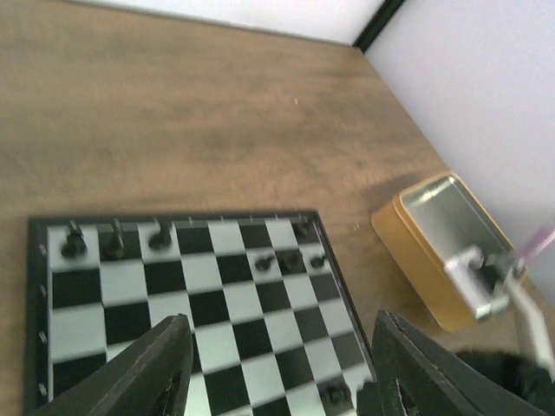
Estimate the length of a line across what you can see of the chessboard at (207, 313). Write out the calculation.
Physical size ≈ 28.2 cm
Endpoints: (27, 313), (355, 313)
Size in pixels = 355 − 27 = 328 px
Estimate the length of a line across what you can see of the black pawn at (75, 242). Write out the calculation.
Physical size ≈ 2.4 cm
Endpoints: (71, 258), (80, 228)
Size in pixels = √((80 − 71)² + (258 − 228)²) = 31 px
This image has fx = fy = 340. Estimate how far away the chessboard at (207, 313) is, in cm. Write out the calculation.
Distance from the camera = focal length × physical size / size in pixels = 340 × 28.2 / 328 = 29.2 cm
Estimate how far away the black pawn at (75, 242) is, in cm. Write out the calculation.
Distance from the camera = focal length × physical size / size in pixels = 340 × 2.4 / 31 = 26.3 cm
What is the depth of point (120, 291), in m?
0.26
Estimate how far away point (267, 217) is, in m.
0.36
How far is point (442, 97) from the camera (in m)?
0.71
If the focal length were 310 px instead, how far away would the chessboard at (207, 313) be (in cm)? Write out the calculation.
Distance from the camera = focal length × physical size / size in pixels = 310 × 28.2 / 328 = 26.7 cm
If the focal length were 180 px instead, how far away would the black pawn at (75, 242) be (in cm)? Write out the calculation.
Distance from the camera = focal length × physical size / size in pixels = 180 × 2.4 / 31 = 13.9 cm
